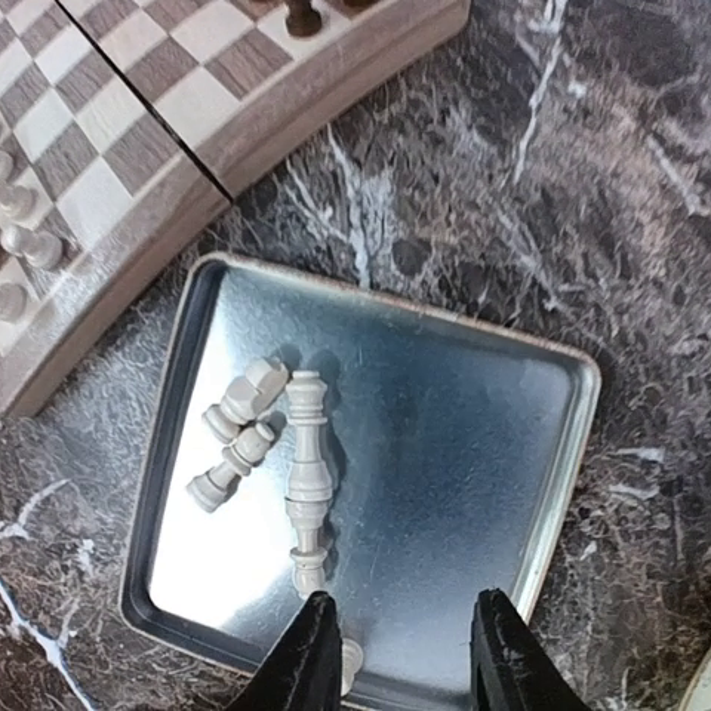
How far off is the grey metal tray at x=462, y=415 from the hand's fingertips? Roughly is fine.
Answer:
approximately 11cm
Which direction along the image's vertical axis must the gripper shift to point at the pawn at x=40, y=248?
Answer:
up
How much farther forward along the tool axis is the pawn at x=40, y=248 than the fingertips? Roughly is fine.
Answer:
approximately 11cm
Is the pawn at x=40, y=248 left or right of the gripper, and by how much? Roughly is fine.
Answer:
15cm left
